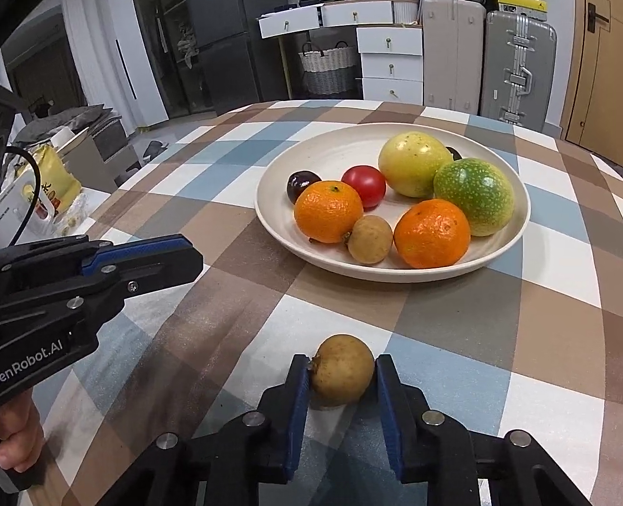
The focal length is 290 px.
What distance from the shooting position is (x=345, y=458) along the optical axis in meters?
0.10

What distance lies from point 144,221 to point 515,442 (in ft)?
1.14

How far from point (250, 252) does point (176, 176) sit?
0.22 m

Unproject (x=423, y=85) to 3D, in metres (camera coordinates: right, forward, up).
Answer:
(0.600, 1.385, 0.987)

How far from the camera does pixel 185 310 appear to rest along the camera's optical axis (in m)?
0.18

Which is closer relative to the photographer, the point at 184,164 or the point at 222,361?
the point at 222,361

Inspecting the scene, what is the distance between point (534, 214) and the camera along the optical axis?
0.19 meters

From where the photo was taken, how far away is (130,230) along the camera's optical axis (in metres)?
0.28

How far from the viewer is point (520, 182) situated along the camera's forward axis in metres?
0.18

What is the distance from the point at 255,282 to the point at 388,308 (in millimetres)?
86

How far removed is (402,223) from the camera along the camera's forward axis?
0.16 m

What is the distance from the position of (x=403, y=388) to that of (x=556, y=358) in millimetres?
105

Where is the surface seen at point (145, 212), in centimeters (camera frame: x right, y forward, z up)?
(-19.4, 30.0, 5.3)

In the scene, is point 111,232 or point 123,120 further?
point 123,120

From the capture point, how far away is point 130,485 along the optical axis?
0.04m

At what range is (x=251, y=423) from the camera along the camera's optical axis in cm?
7.0

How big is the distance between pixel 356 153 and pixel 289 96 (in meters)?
2.05

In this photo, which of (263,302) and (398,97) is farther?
(398,97)

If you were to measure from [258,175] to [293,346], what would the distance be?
0.20 meters

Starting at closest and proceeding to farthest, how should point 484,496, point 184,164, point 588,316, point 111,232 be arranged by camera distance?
point 484,496
point 588,316
point 111,232
point 184,164

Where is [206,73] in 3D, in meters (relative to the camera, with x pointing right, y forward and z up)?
(-0.896, 1.979, 1.517)

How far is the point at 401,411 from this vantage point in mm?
75

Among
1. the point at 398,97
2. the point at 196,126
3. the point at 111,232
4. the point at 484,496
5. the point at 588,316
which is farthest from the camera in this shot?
the point at 196,126
